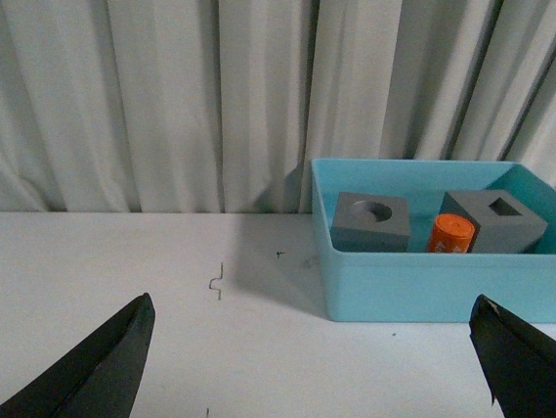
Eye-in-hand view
If you measured straight from pixel column 331, row 379 to pixel column 65, row 386 with a ruler, what would you get?
A string stretched from pixel column 331, row 379 to pixel column 65, row 386 would measure 0.354 m.

Figure out whether pixel column 331, row 379 or pixel column 64, row 264 is nearer the camera.
The nearer to the camera, of pixel column 64, row 264 and pixel column 331, row 379, is pixel column 331, row 379.

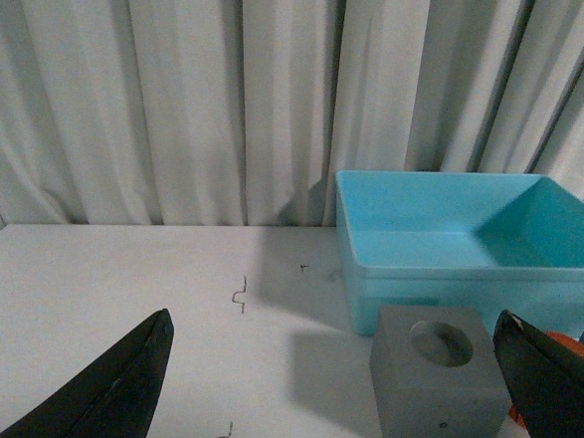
If you measured straight from pixel column 434, row 33 to pixel column 511, row 39 with a ruler, what would you get?
A string stretched from pixel column 434, row 33 to pixel column 511, row 39 would measure 0.104 m.

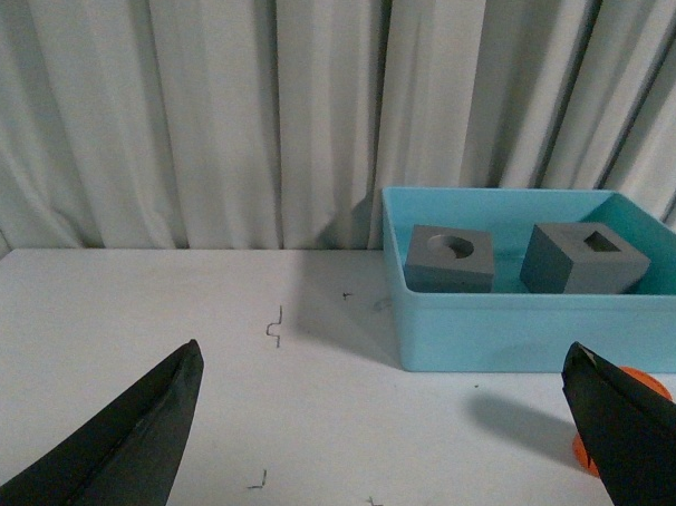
If you measured straight from pixel column 92, row 95 to pixel column 19, row 123 with a ruler, what would you get?
A string stretched from pixel column 92, row 95 to pixel column 19, row 123 would measure 0.113 m.

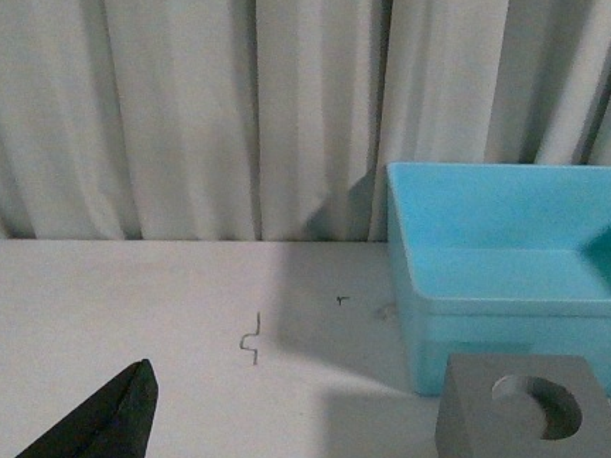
If you measured straight from pixel column 505, row 67 to pixel column 111, row 154 with a ruler, what would you get?
A string stretched from pixel column 505, row 67 to pixel column 111, row 154 would measure 0.409 m.

